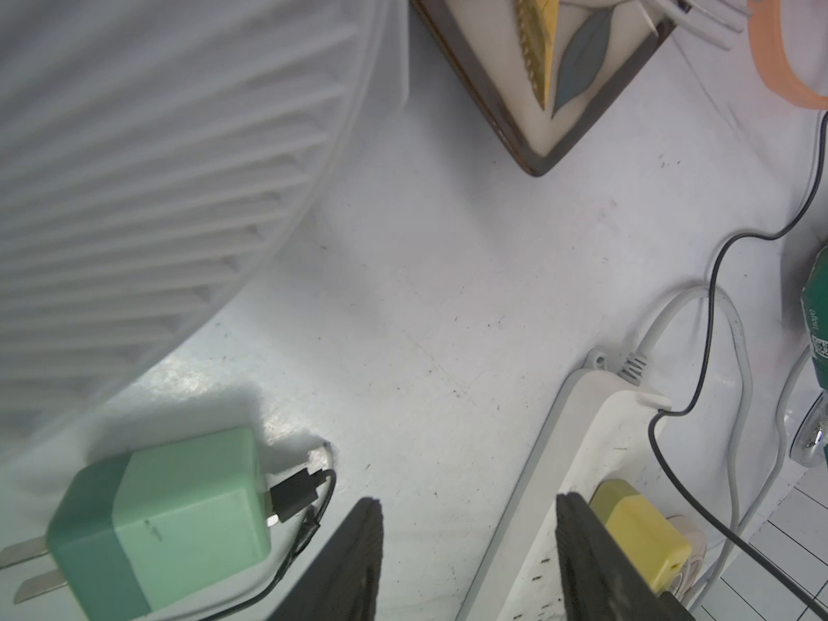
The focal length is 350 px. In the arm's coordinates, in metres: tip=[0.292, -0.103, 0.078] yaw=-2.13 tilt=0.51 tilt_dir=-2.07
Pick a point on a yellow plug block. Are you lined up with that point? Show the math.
Yellow plug block: pixel (651, 542)
Going straight down, the gripper lands at: (376, 380)
Offset right in the picture ≈ 0.120 m
Offset up in the picture ≈ -0.099 m
Picture right, in the arm's axes = (cos(yaw), sin(yaw)) = (cos(-2.13), sin(-2.13)) = (-0.531, -0.848)
Picture up, in the arm's axes = (-sin(yaw), cos(yaw)) = (0.848, -0.531)
Move = offset right · picture right + offset up · picture up = 0.120 · (-0.531, -0.848) + (-0.099) · (0.848, -0.531) = (-0.148, -0.049) m
Target = tip + move = (0.292, -0.103) + (-0.148, -0.049) = (0.144, -0.152) m
Length of the move = √((-0.148)² + (-0.049)²) = 0.156 m
Lined up (within 0.02 m)? 0.156 ≥ 0.02, so no
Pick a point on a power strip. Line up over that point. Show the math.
Power strip: pixel (592, 445)
Going straight down, the gripper lands at: (376, 380)
Offset right in the picture ≈ 0.112 m
Offset up in the picture ≈ -0.063 m
Picture right, in the arm's axes = (cos(yaw), sin(yaw)) = (cos(-2.13), sin(-2.13)) = (-0.531, -0.848)
Picture up, in the arm's axes = (-sin(yaw), cos(yaw)) = (0.848, -0.531)
Move = offset right · picture right + offset up · picture up = 0.112 · (-0.531, -0.848) + (-0.063) · (0.848, -0.531) = (-0.113, -0.062) m
Target = tip + move = (0.292, -0.103) + (-0.113, -0.062) = (0.179, -0.165) m
Length of the move = √((-0.113)² + (-0.062)²) = 0.129 m
Lined up to begin with (within 0.02 m)? 0.129 ≥ 0.02, so no
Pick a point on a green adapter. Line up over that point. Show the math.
Green adapter: pixel (158, 525)
Going straight down, the gripper lands at: (376, 380)
Offset right in the picture ≈ -0.072 m
Offset up in the picture ≈ -0.007 m
Picture right, in the arm's axes = (cos(yaw), sin(yaw)) = (cos(-2.13), sin(-2.13)) = (-0.531, -0.848)
Picture up, in the arm's axes = (-sin(yaw), cos(yaw)) = (0.848, -0.531)
Move = offset right · picture right + offset up · picture up = -0.072 · (-0.531, -0.848) + (-0.007) · (0.848, -0.531) = (0.032, 0.065) m
Target = tip + move = (0.292, -0.103) + (0.032, 0.065) = (0.324, -0.038) m
Length of the move = √(0.032² + 0.065²) = 0.072 m
Lined up to begin with (within 0.02 m)? 0.072 ≥ 0.02, so no
